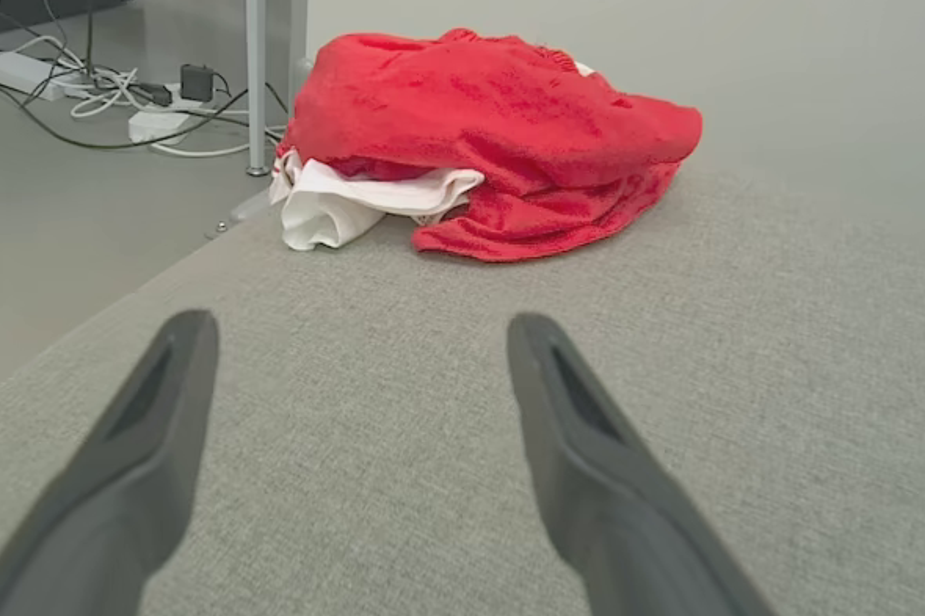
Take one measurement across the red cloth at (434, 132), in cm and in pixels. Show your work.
True size ~ 19.9 cm
Edge pixels: (301, 90), (655, 203)
Size in the image = sqrt((655 - 301)**2 + (203 - 90)**2) = 372 px
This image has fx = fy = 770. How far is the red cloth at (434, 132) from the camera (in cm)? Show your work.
Depth = focal length * true size / size in the image = 770 * 19.9 / 372 = 41.2 cm
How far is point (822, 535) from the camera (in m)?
0.232
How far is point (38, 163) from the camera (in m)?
1.217
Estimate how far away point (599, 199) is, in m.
0.384
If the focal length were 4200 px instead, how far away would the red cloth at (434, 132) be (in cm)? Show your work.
Depth = focal length * true size / size in the image = 4200 * 19.9 / 372 = 224.7 cm
